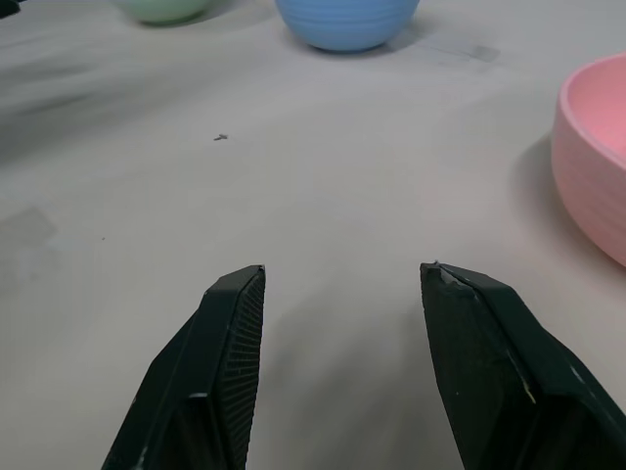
Prompt: Camera-to-surface at (590, 180) range (millimeters)?
Response: In this image, the depth of the surface at (590, 180) is roughly 133 millimeters.

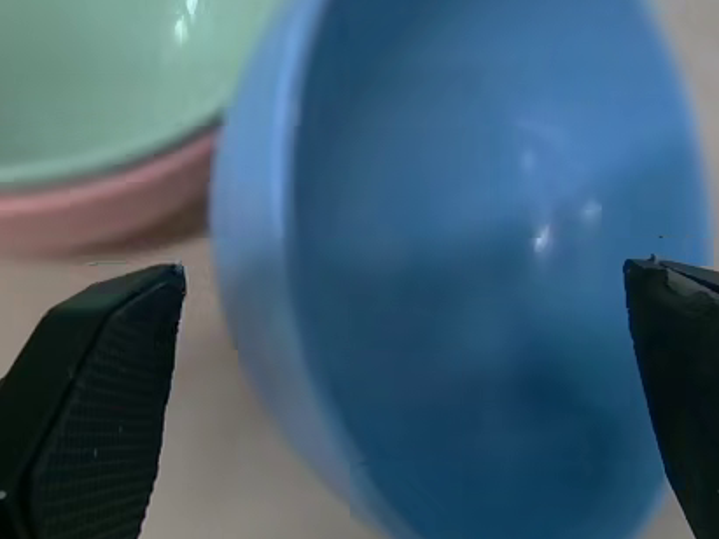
Prompt: Camera-to-surface at (63, 438) range (millimeters)?
Response: In this image, the depth of the surface at (63, 438) is roughly 64 millimeters.

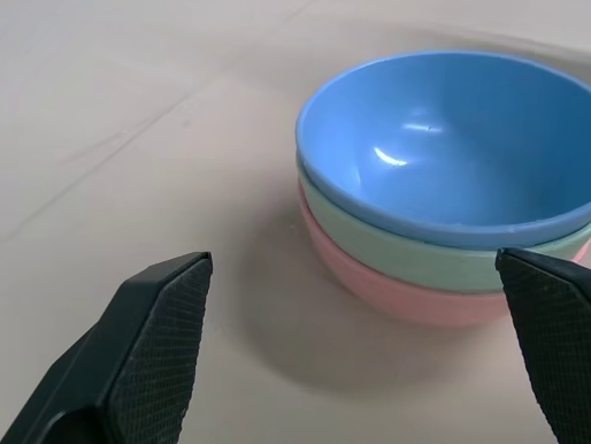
Prompt: Camera-to-surface at (152, 180) range (millimeters)?
Response: In this image, the depth of the surface at (152, 180) is roughly 303 millimeters.

